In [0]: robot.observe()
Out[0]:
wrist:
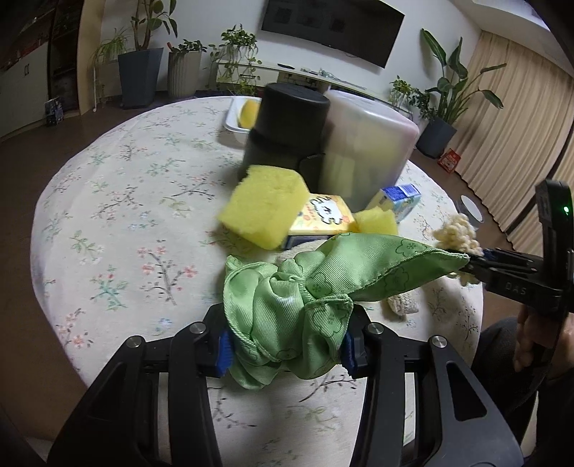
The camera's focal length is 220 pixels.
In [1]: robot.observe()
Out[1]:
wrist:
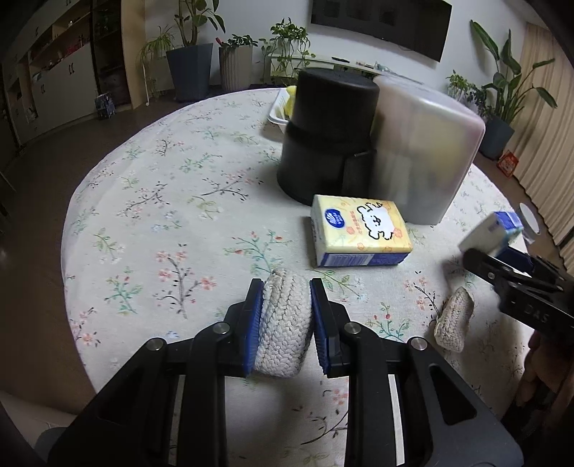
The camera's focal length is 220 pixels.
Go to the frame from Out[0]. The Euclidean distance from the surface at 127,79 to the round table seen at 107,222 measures 1.904 m.
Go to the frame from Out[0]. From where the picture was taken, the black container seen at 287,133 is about 0.187 m away.
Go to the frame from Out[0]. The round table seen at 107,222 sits 0.161 m from the camera.
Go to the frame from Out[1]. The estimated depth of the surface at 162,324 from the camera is 0.121 m.
